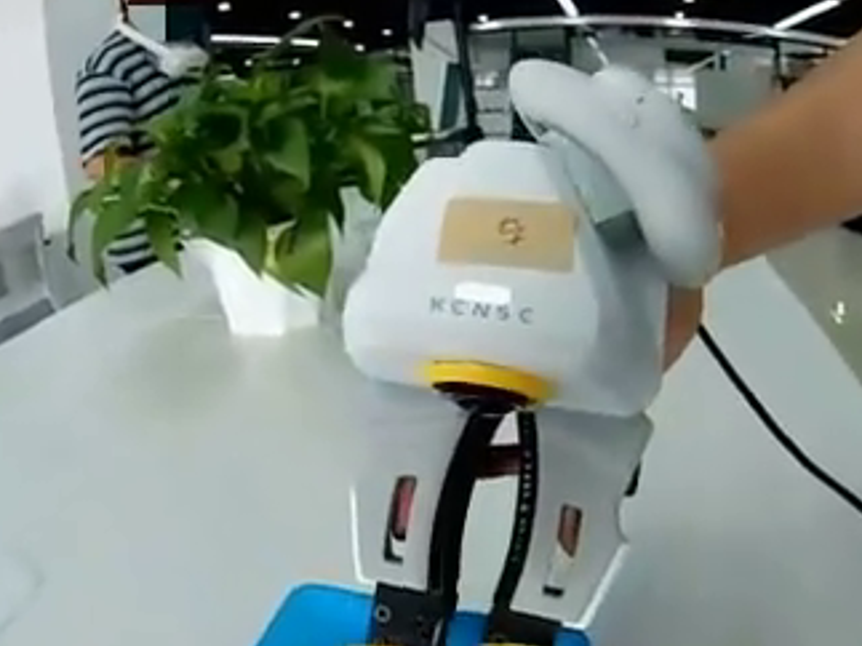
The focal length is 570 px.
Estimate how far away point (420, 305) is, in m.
0.103
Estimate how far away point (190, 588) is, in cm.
29.0
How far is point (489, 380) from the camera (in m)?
0.106
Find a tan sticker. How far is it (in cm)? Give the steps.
Position in the image: (487, 230)
Edge pixels: (442, 229), (572, 237)
Size in the image = √((572 - 442)² + (237 - 229)²) = 130 px
Physical size ≈ 2.4 cm
Distance from the camera = focal length · physical size / size in the image = 570 · 2.4 / 130 = 10.5 cm
